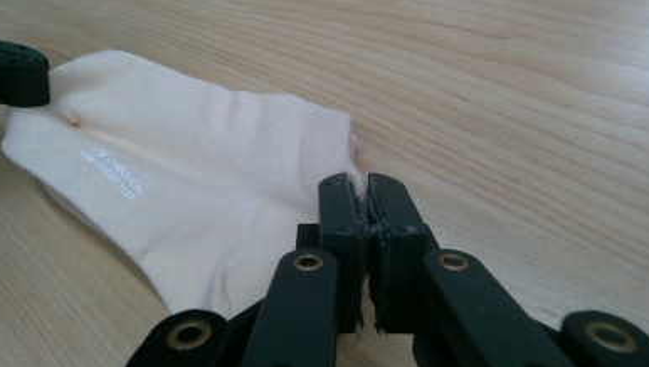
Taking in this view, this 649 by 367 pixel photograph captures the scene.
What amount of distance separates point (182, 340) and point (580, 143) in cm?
14.9

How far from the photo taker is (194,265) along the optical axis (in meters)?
0.106

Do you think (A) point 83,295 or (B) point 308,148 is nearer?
(B) point 308,148

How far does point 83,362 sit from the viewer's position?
13.6cm

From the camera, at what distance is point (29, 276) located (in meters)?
0.163

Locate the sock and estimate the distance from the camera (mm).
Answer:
(184, 202), 124 mm

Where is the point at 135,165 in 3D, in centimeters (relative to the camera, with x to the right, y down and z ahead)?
(-7.3, -0.7, 14.2)

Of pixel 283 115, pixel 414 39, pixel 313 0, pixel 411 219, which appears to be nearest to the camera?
pixel 411 219

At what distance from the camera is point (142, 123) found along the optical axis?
0.525 ft

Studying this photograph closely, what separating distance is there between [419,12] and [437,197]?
0.112m

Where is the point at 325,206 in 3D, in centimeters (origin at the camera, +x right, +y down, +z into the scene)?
(0.0, 0.5, 8.6)

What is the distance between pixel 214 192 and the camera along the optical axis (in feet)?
0.413

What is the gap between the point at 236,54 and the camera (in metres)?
0.210

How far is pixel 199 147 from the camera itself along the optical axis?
14.3 cm

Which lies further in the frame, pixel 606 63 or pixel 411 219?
pixel 606 63

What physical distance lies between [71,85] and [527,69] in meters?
0.213

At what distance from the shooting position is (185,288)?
10.2 centimetres

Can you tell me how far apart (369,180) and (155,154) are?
0.314ft
